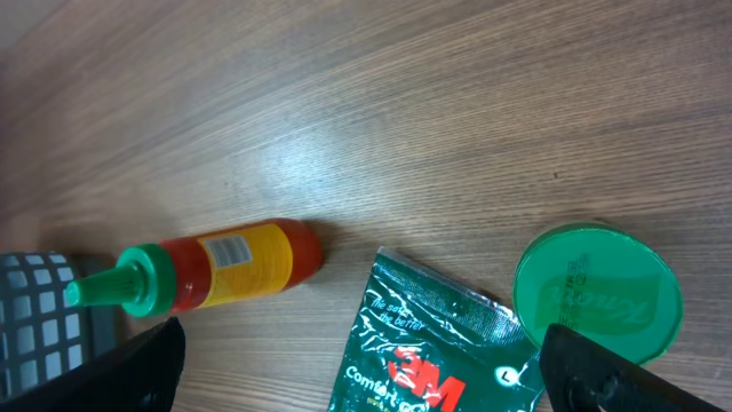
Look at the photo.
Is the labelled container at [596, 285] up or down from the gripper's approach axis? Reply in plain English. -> For pointing at the labelled container at [596, 285], the required vertical shift in the gripper frame is down.
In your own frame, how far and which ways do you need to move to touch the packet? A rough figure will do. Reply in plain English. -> 6 cm to the right, 14 cm down and 13 cm forward to reach the packet.
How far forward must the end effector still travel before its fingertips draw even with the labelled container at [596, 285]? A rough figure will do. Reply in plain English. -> Roughly 6 cm ahead of the tips.
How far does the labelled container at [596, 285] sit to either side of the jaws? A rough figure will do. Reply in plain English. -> Roughly 10 cm to the right for the labelled container at [596, 285].
